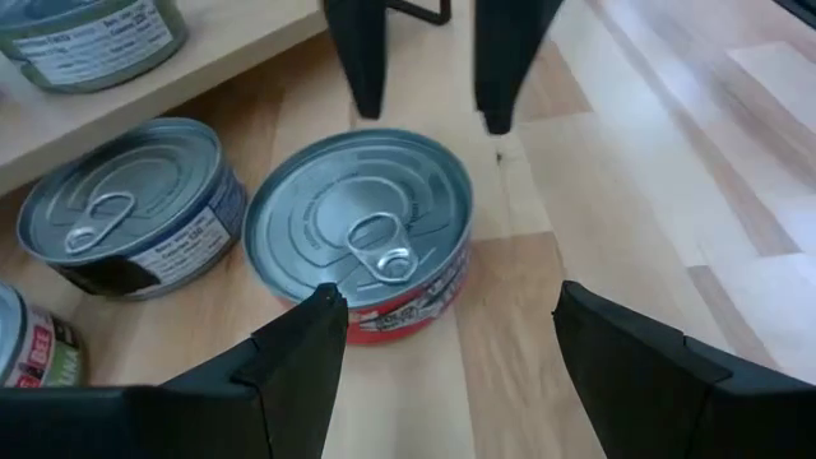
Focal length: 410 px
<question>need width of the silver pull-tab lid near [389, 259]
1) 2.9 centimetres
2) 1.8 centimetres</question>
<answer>2) 1.8 centimetres</answer>
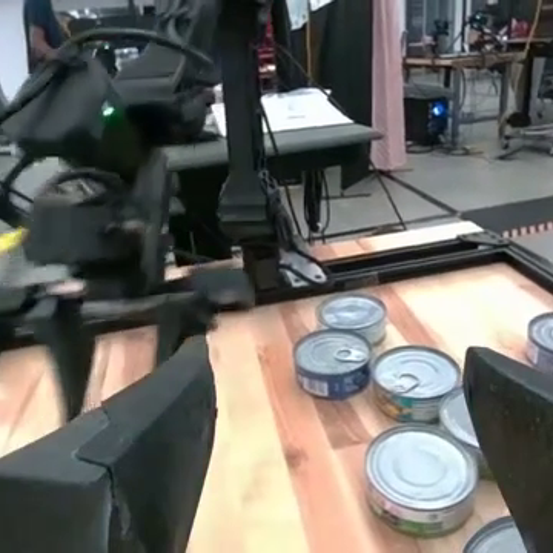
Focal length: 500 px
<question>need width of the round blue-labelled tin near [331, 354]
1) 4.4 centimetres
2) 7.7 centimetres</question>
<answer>2) 7.7 centimetres</answer>
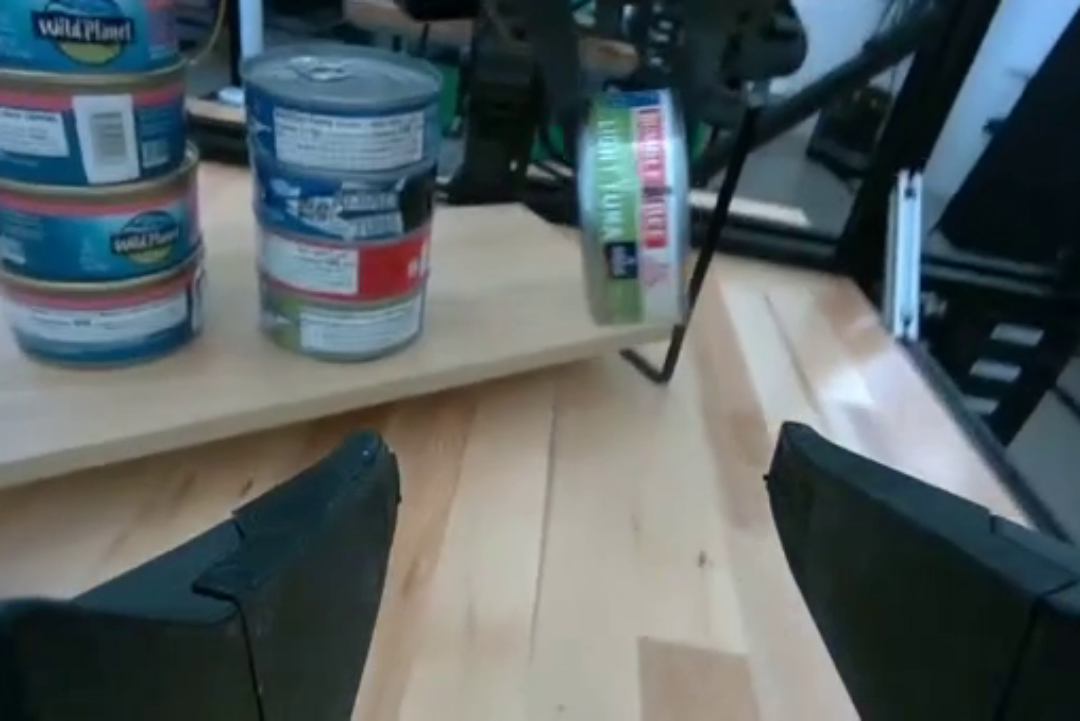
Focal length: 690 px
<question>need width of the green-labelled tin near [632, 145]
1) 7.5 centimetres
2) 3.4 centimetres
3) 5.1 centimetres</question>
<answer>2) 3.4 centimetres</answer>
